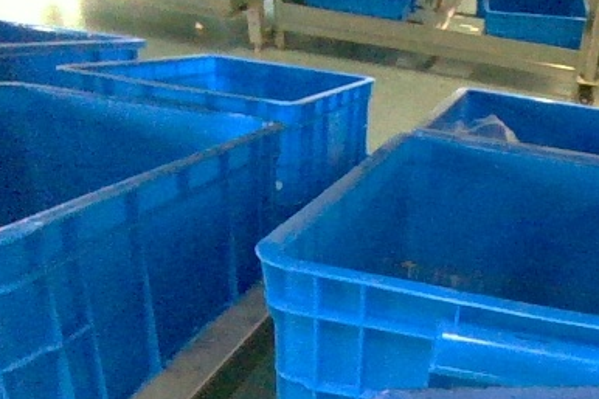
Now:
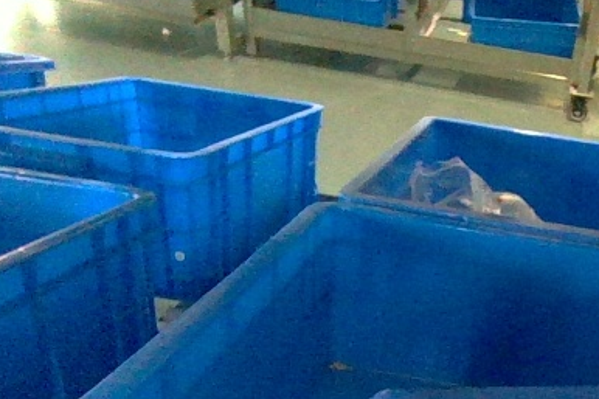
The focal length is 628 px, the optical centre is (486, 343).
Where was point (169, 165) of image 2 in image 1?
[276, 111]
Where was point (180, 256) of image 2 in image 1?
[279, 186]
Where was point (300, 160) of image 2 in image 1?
[356, 123]
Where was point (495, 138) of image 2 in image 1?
[520, 105]
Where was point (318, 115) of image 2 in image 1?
[370, 86]
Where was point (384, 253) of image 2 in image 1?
[447, 172]
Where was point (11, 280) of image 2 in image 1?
[212, 165]
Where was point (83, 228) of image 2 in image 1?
[244, 140]
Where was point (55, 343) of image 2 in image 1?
[226, 219]
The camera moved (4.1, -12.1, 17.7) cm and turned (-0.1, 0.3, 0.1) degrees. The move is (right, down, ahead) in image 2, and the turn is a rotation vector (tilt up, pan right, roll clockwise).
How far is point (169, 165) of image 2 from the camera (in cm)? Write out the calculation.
Same point in image 1: (276, 111)
Lens distortion: small
With the camera's turn undone = (276, 111) rotated by (0.1, -0.3, -0.1) degrees = (272, 110)
Parallax in x = 272 - 169 = 103 px
Pixels from centre = 272 - 486 = -214 px
Depth = (focal length * move right - pixels from centre * move ahead) / parallax = (628 * 4.1 - (-214) * 17.7) / 103 = (2574.8 - (-3787.8)) / 103 = 6362.6 / 103 = 61.8 cm
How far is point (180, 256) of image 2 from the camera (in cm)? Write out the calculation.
Same point in image 1: (279, 186)
Lens distortion: small
With the camera's turn undone = (279, 186) rotated by (0.1, -0.3, -0.1) degrees = (275, 185)
Parallax in x = 275 - 180 = 95 px
Pixels from centre = 275 - 486 = -211 px
Depth = (focal length * move right - pixels from centre * move ahead) / parallax = (628 * 4.1 - (-211) * 17.7) / 95 = (2574.8 - (-3734.7)) / 95 = 6309.5 / 95 = 66.4 cm
